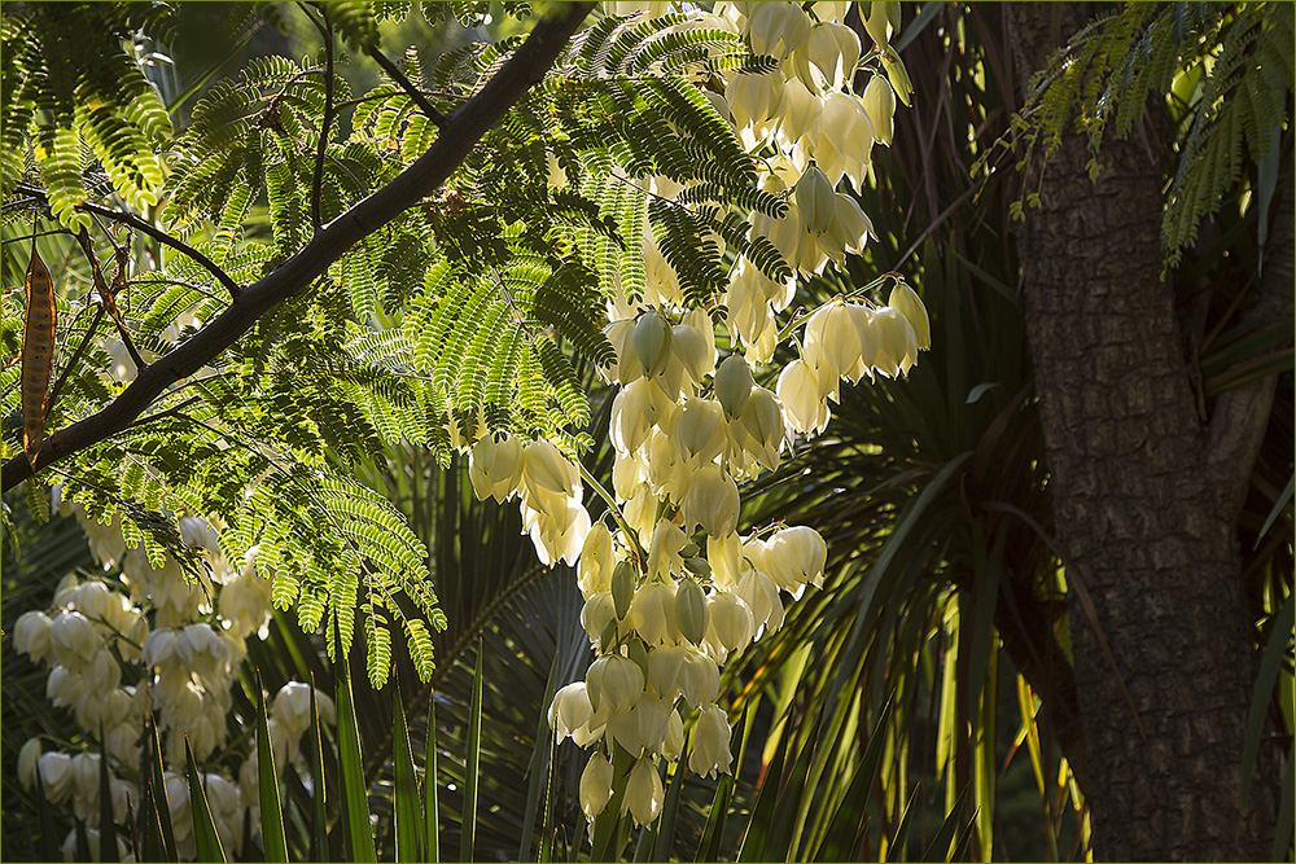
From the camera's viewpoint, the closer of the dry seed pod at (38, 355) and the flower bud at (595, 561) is the dry seed pod.
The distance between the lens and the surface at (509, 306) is 106 cm.
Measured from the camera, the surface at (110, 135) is 85 cm away.
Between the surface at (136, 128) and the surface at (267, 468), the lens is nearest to the surface at (136, 128).
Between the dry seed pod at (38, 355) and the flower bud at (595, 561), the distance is 38 cm.
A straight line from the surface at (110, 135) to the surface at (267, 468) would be 41 cm long.
